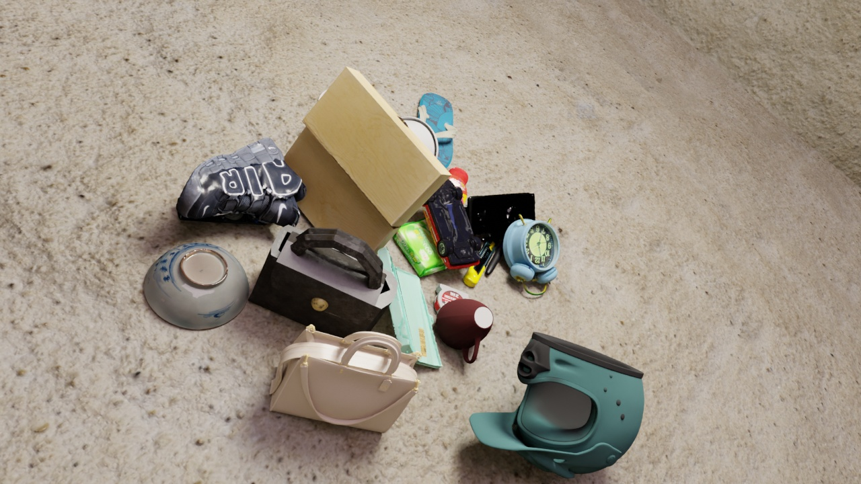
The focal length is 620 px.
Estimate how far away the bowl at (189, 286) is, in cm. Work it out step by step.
Endpoints: (142, 286), (249, 286)
True size ≈ 15.8 cm
Apparent size = 249 − 142 = 107 px
Depth = focal length × true size ÷ apparent size = 620 × 15.8 ÷ 107 = 91.6 cm
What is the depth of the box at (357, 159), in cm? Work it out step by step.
Endpoints: (304, 116), (409, 219)
True size ≈ 24.9 cm
Apparent size = √((409 − 304)² + (219 − 116)²) = 147 px
Depth = focal length × true size ÷ apparent size = 620 × 24.9 ÷ 147 = 105.0 cm
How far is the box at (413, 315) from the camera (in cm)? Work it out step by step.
Endpoints: (381, 248), (438, 368)
True size ≈ 22.2 cm
Apparent size = √((438 − 381)² + (368 − 248)²) = 133 px
Depth = focal length × true size ÷ apparent size = 620 × 22.2 ÷ 133 = 103.5 cm
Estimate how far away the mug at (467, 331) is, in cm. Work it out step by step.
Endpoints: (474, 299), (451, 347)
True size ≈ 9.0 cm
Apparent size = √((474 − 451)² + (347 − 299)²) = 53 px
Depth = focal length × true size ÷ apparent size = 620 × 9.0 ÷ 53 = 105.3 cm
